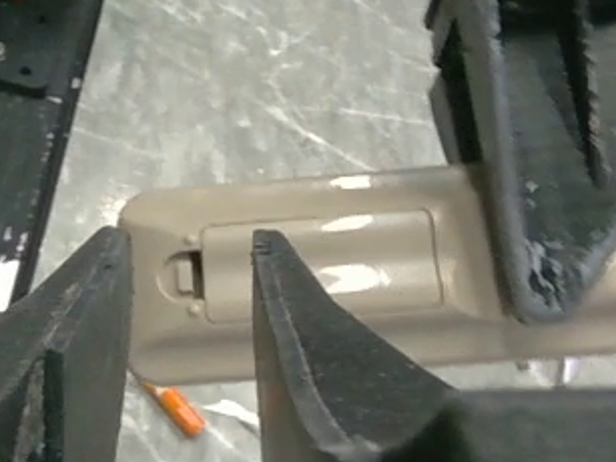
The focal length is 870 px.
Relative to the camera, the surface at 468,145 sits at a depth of 0.245 m.
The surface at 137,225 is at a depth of 0.211 m.
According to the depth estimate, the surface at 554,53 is 0.214 m from the camera.
